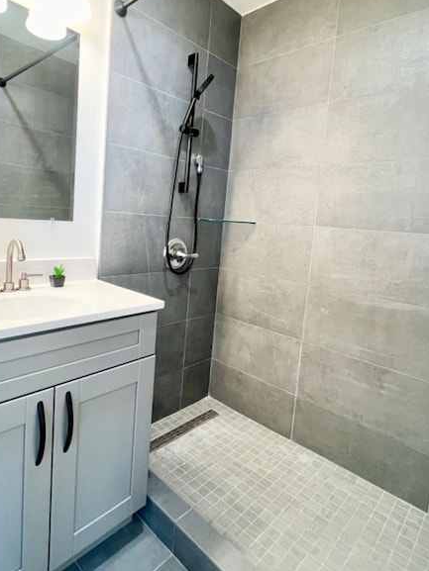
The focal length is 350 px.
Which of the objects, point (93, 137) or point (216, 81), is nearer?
point (93, 137)

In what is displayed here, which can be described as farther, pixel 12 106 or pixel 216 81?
pixel 216 81

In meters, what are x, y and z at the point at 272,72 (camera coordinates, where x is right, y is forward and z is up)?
(0.33, 1.95, 1.25)

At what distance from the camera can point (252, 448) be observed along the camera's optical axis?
6.62 feet

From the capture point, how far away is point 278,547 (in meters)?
1.47

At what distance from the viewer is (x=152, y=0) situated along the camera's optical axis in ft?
5.09

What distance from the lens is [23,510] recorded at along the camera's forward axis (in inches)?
41.3

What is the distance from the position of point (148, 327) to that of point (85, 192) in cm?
72

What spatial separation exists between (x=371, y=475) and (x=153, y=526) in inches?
42.0

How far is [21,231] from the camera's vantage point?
1.35 metres

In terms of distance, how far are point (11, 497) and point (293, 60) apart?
90.0 inches

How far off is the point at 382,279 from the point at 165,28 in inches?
64.9

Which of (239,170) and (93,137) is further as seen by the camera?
(239,170)

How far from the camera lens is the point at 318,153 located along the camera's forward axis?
1.84 meters

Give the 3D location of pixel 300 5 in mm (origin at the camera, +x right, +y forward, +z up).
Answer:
(465, 1804, 1532)

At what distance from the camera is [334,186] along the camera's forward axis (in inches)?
71.0

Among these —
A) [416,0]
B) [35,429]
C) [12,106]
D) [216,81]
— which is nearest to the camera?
[35,429]

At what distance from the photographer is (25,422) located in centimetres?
100

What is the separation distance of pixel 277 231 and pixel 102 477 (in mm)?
1465

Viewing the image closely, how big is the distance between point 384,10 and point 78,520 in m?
2.44

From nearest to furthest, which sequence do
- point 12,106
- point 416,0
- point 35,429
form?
1. point 35,429
2. point 12,106
3. point 416,0

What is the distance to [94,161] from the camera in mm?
1536

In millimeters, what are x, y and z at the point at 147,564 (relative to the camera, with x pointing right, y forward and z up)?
(-263, 1393, -1030)
